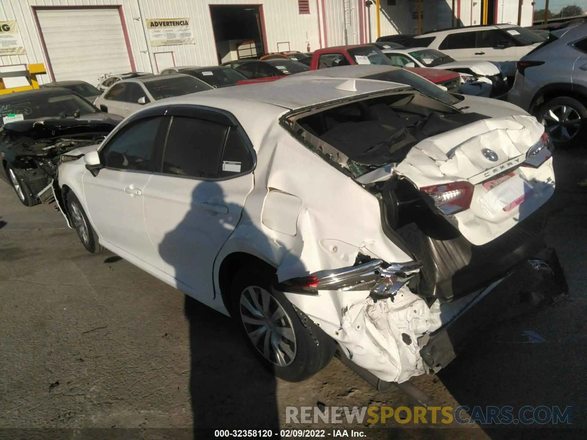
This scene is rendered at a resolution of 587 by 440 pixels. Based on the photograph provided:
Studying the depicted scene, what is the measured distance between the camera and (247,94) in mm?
3252

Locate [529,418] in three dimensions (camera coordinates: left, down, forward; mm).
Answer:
(-1280, 1075, 2514)

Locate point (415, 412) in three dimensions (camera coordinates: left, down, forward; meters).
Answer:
(-0.70, 1.10, 2.65)

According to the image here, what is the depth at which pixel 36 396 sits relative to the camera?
10.2ft

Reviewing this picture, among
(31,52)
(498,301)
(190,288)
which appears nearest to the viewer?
(498,301)

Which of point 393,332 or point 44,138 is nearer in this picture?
point 393,332

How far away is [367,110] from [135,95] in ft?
24.8

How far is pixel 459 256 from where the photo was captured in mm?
2461

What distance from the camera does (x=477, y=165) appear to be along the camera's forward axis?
2.51m

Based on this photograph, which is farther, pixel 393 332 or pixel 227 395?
pixel 227 395

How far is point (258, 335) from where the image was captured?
297 centimetres

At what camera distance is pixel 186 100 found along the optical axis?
3.42 meters

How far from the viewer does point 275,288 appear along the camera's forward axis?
2617 millimetres

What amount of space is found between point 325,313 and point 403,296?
16.3 inches

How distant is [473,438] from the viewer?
7.97ft

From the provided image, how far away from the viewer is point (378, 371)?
93.0 inches

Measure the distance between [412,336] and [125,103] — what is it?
29.9ft

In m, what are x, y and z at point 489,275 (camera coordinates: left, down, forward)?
(-1.06, 0.30, 2.52)

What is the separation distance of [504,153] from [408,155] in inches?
26.0

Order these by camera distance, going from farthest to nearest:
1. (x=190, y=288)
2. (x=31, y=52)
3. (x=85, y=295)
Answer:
(x=31, y=52), (x=85, y=295), (x=190, y=288)

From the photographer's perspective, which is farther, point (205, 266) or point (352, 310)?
point (205, 266)

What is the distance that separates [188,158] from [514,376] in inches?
98.8

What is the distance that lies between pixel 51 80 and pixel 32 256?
17.1m
